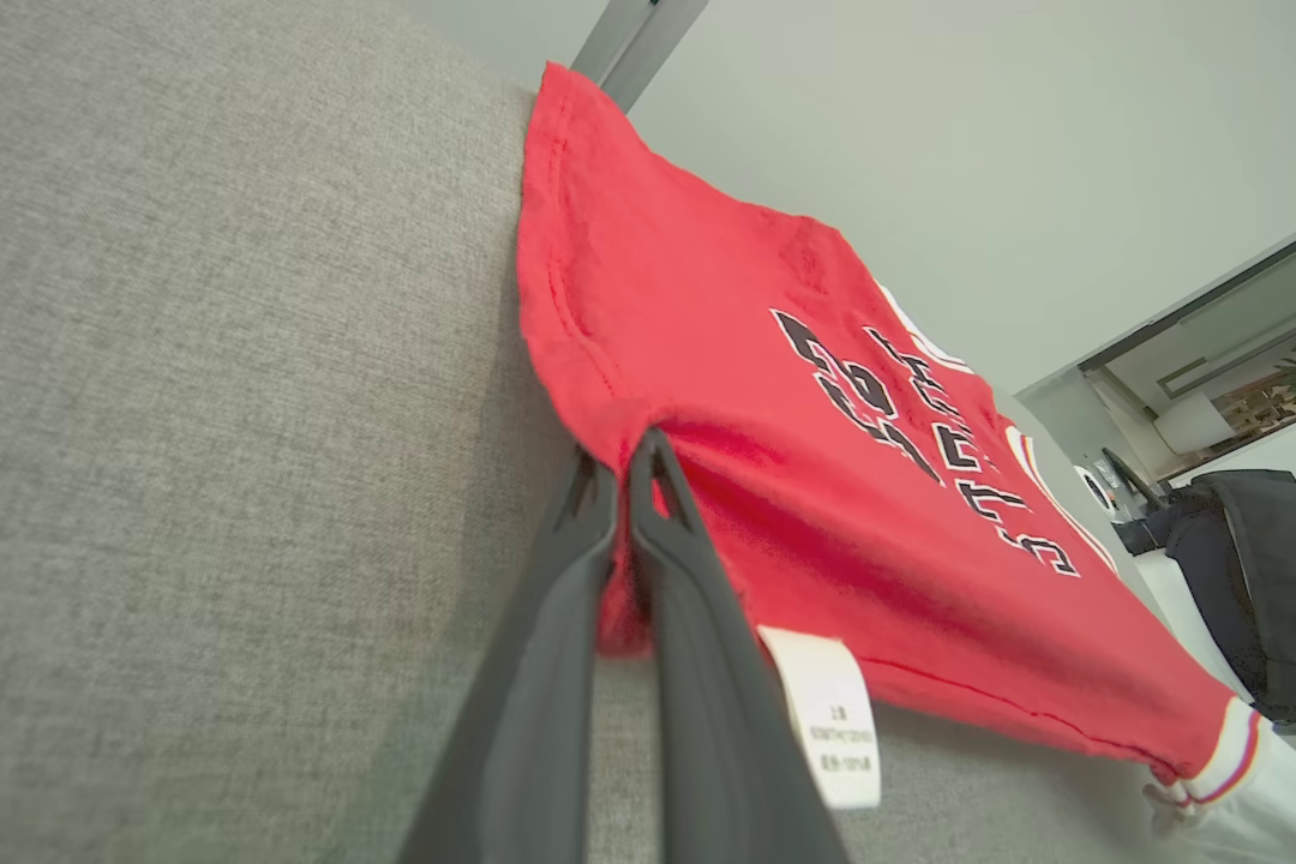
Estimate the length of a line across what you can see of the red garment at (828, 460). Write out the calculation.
Real size ~ 32.0 cm
Opposite edges: (526, 151), (1117, 757)
Size in pixels = sqrt((1117 - 526)**2 + (757 - 151)**2) = 846 px
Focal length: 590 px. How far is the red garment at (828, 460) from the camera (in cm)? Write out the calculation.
Depth = focal length * real size / size in pixels = 590 * 32.0 / 846 = 22.3 cm
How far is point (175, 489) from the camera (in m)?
0.109
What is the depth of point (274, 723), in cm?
10.0
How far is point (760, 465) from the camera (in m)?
0.144
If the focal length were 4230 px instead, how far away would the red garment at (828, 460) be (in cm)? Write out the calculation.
Depth = focal length * real size / size in pixels = 4230 * 32.0 / 846 = 160.0 cm
